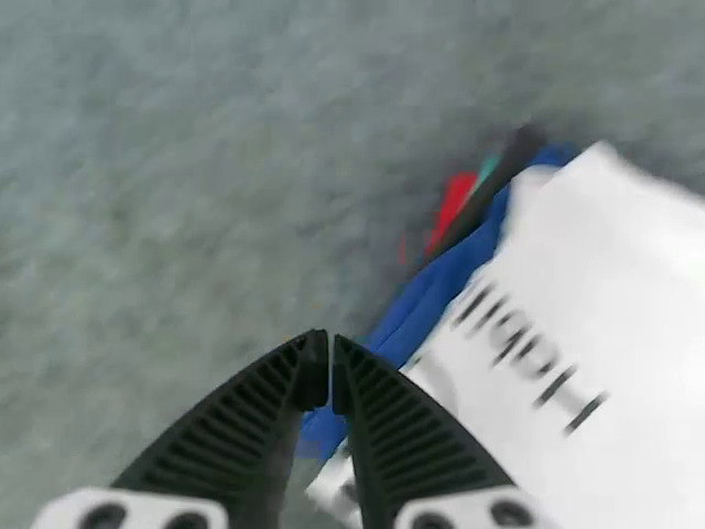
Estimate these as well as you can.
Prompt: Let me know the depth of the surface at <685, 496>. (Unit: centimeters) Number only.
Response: 18.4

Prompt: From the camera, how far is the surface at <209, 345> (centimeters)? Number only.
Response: 24.2

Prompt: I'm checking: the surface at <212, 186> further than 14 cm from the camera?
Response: yes

